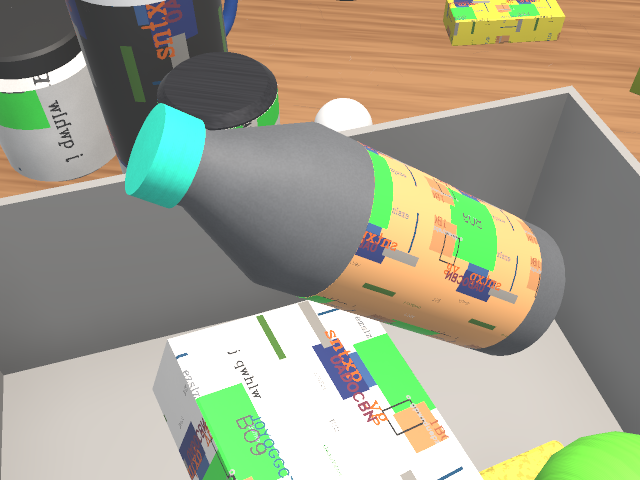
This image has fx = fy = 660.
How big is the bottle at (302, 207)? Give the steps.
Real size ≈ 17.1 cm
Endpoints: (130, 155), (563, 288)
Size in pixels = √((563 - 130)² + (288 - 155)²) = 453 px
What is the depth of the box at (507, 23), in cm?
51.7
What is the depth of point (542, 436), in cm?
31.8
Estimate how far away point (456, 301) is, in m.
0.237
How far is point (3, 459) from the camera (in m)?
0.313
